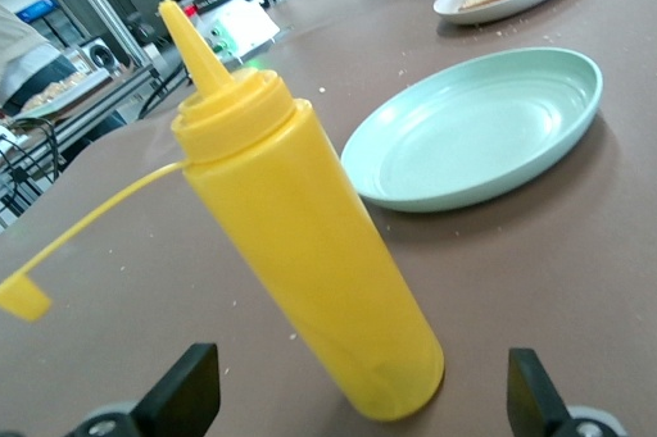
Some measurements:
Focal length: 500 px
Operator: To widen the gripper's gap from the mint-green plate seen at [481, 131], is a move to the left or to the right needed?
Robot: left
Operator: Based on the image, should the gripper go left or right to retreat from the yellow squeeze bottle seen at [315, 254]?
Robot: right
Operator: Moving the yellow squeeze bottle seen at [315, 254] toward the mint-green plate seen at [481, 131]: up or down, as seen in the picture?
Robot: up
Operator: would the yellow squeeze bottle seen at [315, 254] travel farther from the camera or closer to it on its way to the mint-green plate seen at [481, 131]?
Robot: farther
